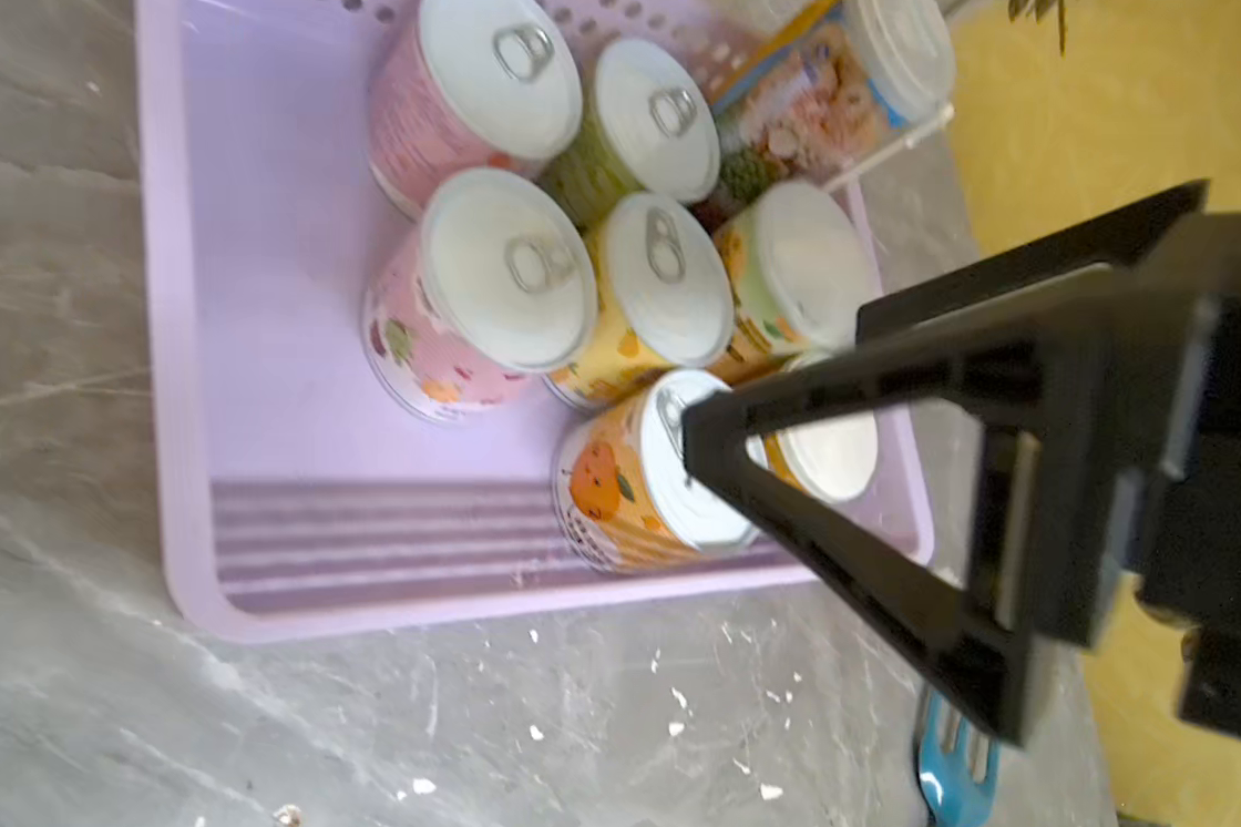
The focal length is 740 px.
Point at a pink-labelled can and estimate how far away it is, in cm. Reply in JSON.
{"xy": [477, 94], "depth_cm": 29.1}
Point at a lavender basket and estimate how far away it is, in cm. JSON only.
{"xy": [344, 519], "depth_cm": 28.8}
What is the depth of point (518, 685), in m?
0.315
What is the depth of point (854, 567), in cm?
13.9
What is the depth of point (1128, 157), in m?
0.629
